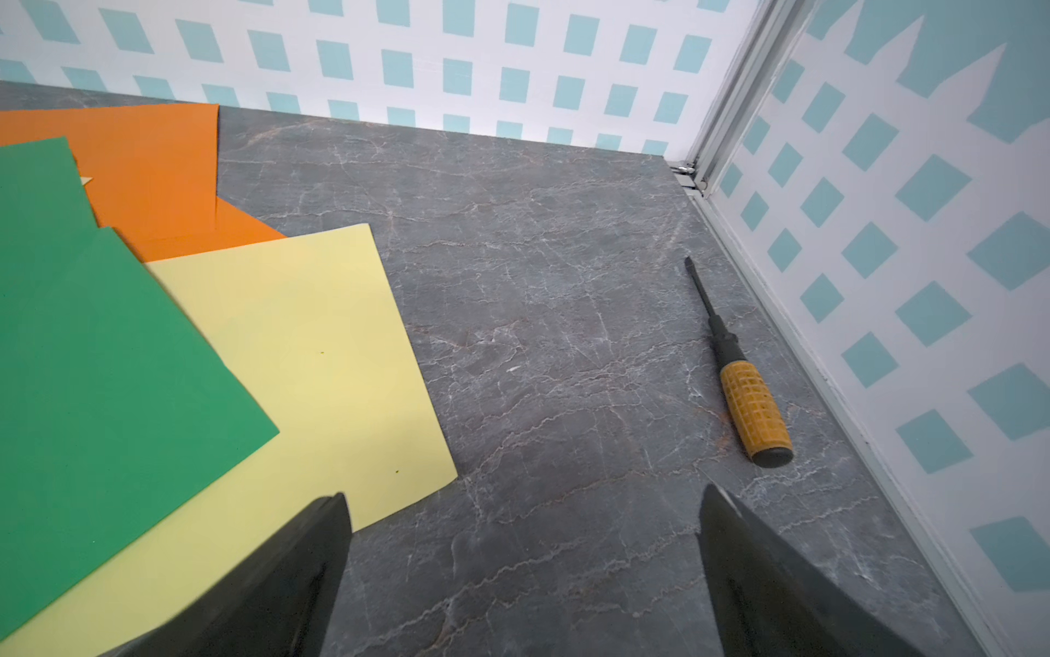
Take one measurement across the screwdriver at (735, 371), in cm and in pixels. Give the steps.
Actual size ≈ 16.1 cm
Edges: (685, 258), (778, 466)
Size in the image = sqrt((778 - 685)^2 + (466 - 258)^2) = 228 px
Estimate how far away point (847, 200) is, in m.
0.291
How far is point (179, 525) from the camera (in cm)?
14.7
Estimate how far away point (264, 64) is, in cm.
37.7
